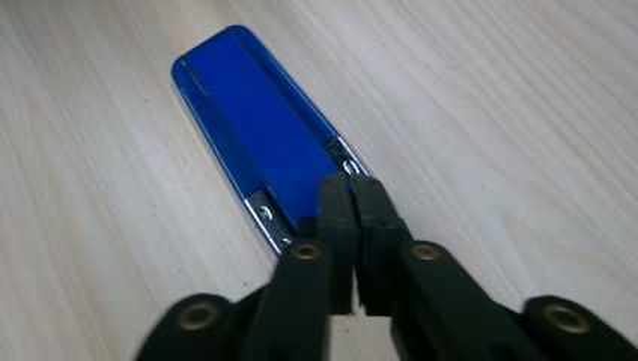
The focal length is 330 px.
### How far from the surface at [422, 259] is the surface at [169, 220]?
1) 7 centimetres
2) 13 centimetres
3) 25 centimetres
2) 13 centimetres

### is the surface at [394, 51] behind the surface at [539, 263] depth-wise
1) No
2) Yes
2) Yes

### Looking at this photo, what's the depth of the surface at [590, 145]?
1) 32 centimetres
2) 9 centimetres
3) 16 centimetres
3) 16 centimetres

### How much more distant than the surface at [422, 259] is the surface at [169, 220]?
1) 32 centimetres
2) 14 centimetres
3) 21 centimetres
4) 9 centimetres
4) 9 centimetres

### What's the depth to the surface at [303, 59]?
1) 9 centimetres
2) 18 centimetres
2) 18 centimetres

### Please verify whether the lens is less than 9 centimetres from the surface at [80, 322].
1) Yes
2) No
2) No

